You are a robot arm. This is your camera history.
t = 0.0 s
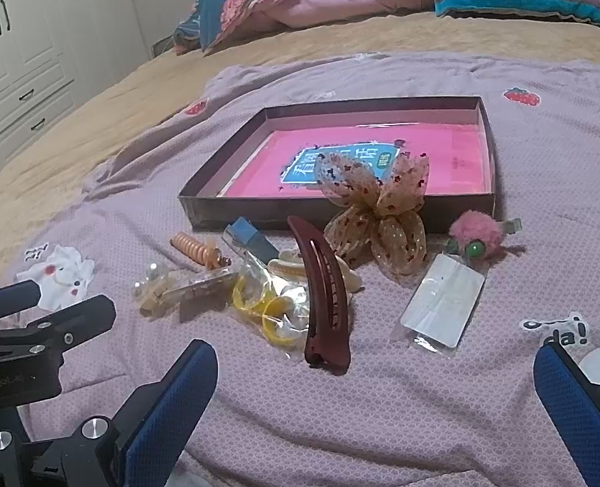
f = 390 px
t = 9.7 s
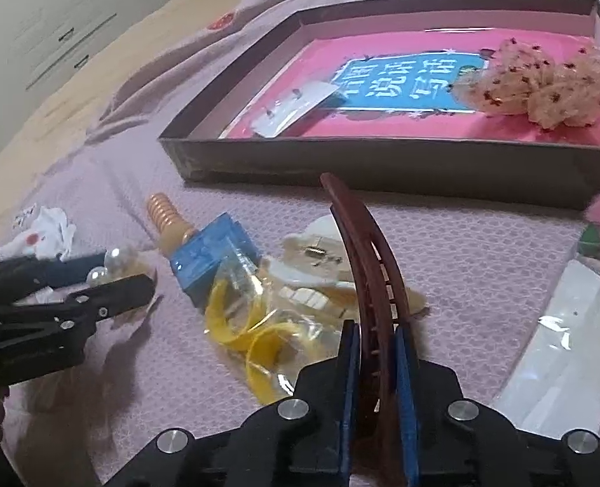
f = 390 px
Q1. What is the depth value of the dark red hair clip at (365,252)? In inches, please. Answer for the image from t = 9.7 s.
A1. 4.7 in.

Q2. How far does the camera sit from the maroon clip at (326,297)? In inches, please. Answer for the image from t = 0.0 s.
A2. The camera is 10.0 in from the maroon clip at (326,297).

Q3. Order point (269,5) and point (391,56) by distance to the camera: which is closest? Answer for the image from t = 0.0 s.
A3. Point (391,56) is nearer the lens.

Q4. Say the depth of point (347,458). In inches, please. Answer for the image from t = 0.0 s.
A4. Looks like 8.0 in.

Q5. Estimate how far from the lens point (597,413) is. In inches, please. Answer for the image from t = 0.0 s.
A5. 2.4 in, roughly.

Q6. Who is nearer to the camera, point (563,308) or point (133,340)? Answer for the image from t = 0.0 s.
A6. Point (563,308) is the nearer one.

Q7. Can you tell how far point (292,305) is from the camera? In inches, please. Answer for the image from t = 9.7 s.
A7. Point (292,305) sits about 6.0 in away.

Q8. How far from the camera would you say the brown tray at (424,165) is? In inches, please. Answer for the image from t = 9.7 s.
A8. Approximately 6.8 in.

